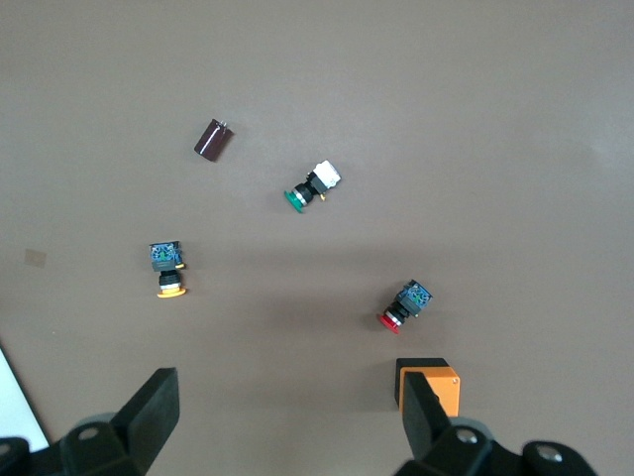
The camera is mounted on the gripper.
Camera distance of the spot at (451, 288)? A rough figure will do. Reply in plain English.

Roughly 58 centimeters from the viewpoint.

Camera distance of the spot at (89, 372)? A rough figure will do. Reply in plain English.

Roughly 59 centimeters from the viewpoint.

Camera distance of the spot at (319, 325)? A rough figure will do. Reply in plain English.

Roughly 58 centimeters from the viewpoint.

